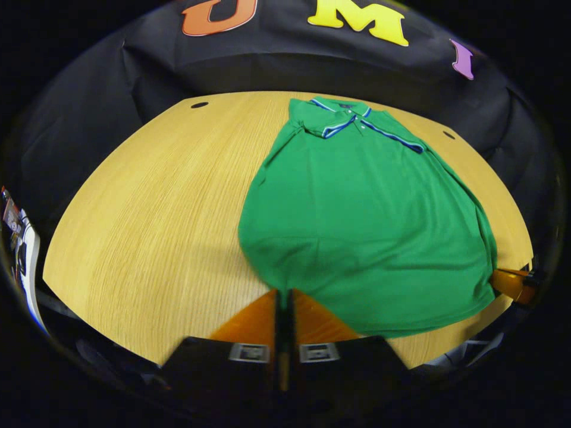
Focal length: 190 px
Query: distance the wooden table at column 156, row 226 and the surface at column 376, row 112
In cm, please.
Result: 55
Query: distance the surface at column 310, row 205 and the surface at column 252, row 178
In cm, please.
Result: 8
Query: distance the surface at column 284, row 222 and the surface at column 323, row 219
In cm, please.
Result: 4
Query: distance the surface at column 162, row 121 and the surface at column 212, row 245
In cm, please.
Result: 45
